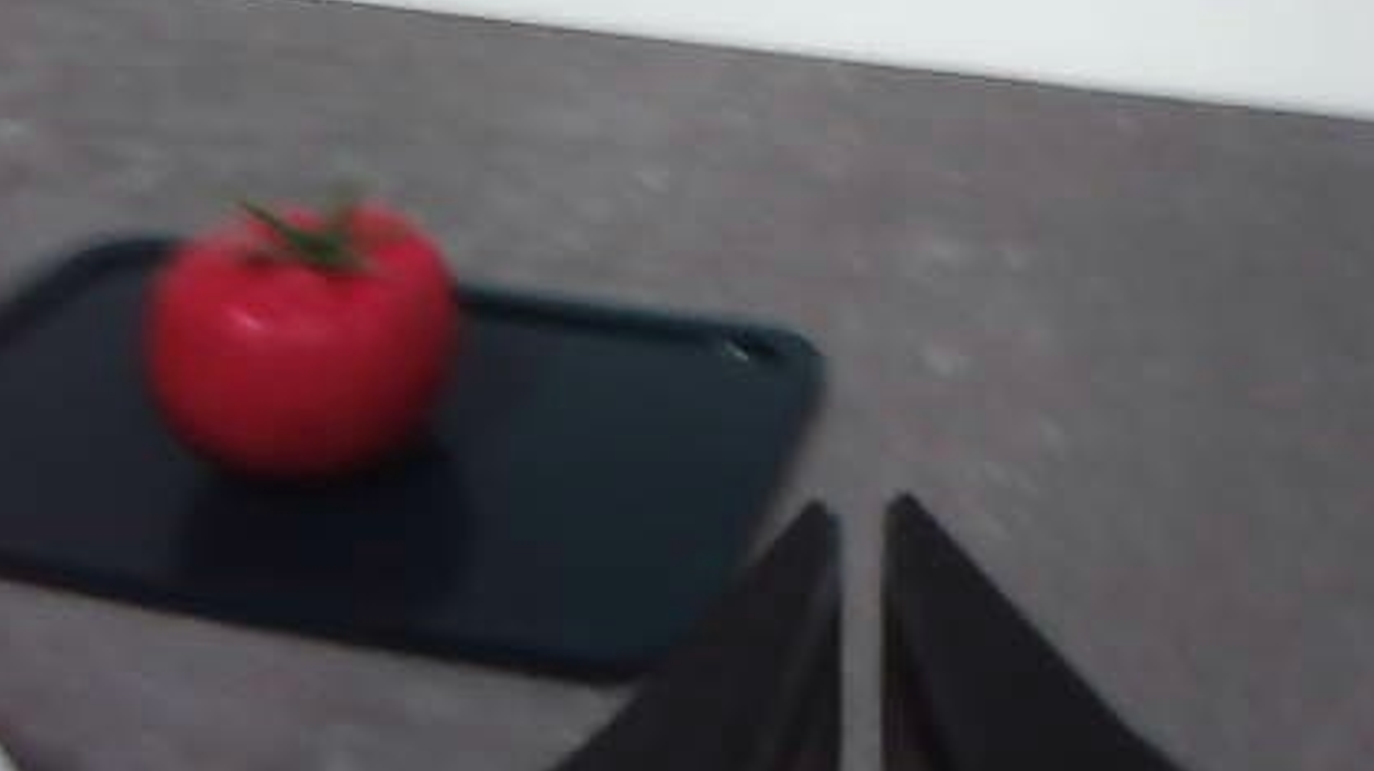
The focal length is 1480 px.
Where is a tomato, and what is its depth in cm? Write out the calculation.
Location: (304, 331)
Edges: (301, 212), (301, 476)
Size in the image = 476 - 212 = 264 px
Real size ≈ 7.3 cm
Distance = focal length * real size / size in the image = 1480 * 7.3 / 264 = 40.9 cm
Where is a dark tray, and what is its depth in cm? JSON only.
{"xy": [574, 512], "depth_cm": 41.4}
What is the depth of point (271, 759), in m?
0.34
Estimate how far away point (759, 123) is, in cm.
68.1
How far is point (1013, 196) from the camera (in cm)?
62.6
